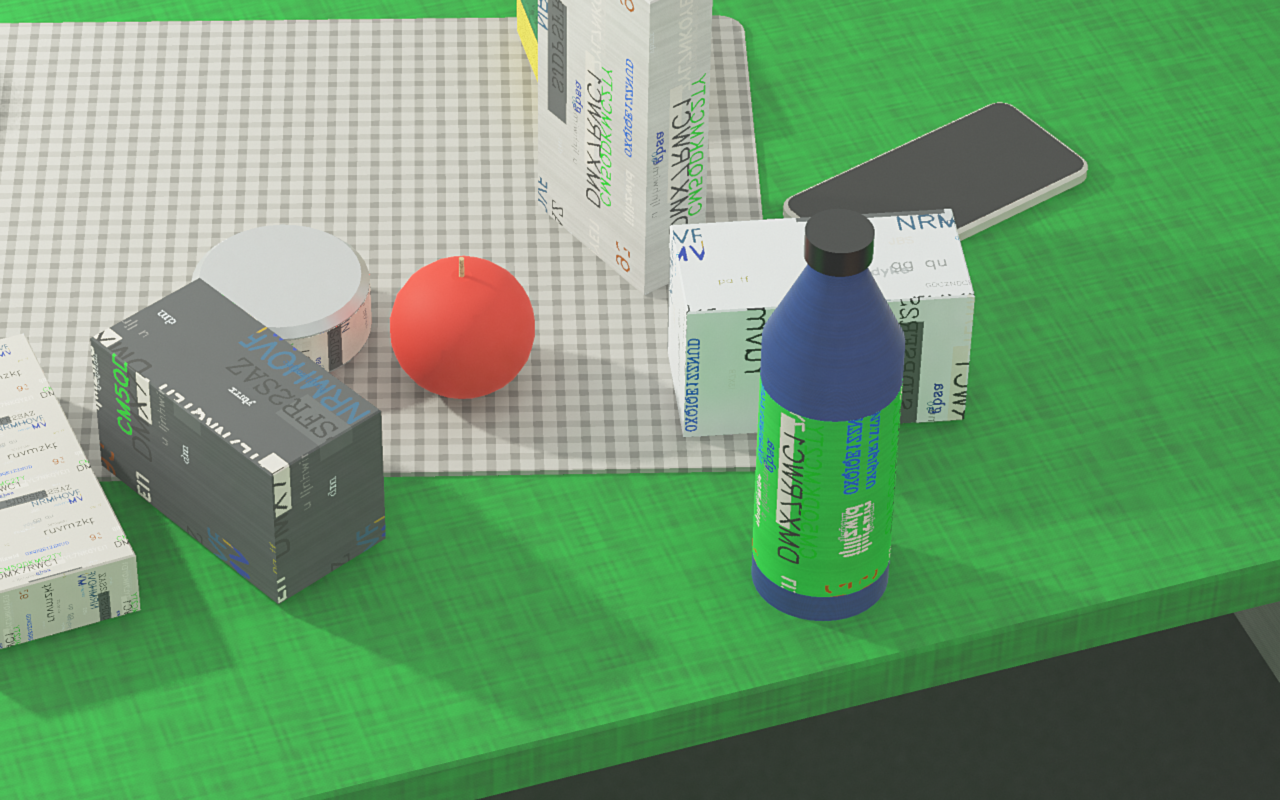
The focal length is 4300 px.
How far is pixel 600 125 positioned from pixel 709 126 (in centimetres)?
14.7

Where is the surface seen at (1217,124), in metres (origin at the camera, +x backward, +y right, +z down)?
(-2.211, 0.297, -0.142)

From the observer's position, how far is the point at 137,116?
2.198 m

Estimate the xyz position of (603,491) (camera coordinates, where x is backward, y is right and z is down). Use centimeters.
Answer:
(-199.3, -1.7, 4.2)

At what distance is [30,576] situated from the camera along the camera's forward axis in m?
1.891

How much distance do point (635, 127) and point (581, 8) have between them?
0.202ft

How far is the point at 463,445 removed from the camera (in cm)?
201.2

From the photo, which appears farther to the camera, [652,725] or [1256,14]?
[1256,14]

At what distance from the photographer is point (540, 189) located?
2.138 meters

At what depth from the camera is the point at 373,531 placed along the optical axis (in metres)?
1.953

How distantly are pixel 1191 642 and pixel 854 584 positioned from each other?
0.926 metres

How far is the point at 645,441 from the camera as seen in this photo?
6.614ft

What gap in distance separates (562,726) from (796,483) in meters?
0.147

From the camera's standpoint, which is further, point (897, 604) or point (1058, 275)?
point (1058, 275)

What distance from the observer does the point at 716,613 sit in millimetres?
1933

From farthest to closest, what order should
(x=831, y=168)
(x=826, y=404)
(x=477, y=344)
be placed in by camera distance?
(x=831, y=168), (x=477, y=344), (x=826, y=404)

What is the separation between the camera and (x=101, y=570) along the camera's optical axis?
6.232ft

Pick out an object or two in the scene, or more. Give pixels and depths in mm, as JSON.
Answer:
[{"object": "box", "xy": [239, 439], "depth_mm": 1894}, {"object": "can", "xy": [296, 288], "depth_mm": 2042}]
